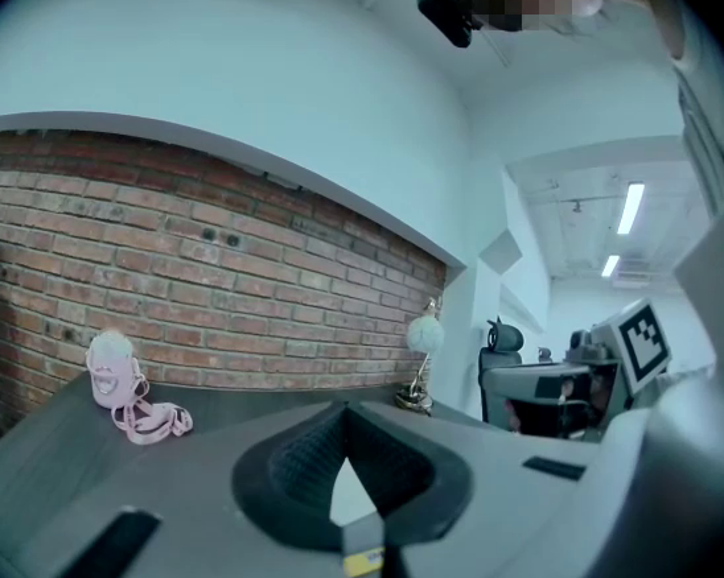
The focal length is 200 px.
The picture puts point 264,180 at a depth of 55.3 cm.
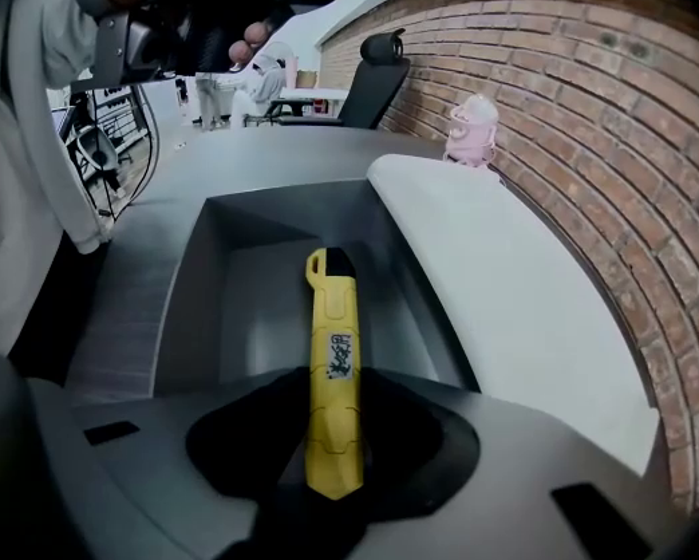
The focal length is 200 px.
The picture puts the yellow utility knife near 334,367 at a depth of 10.2 cm.
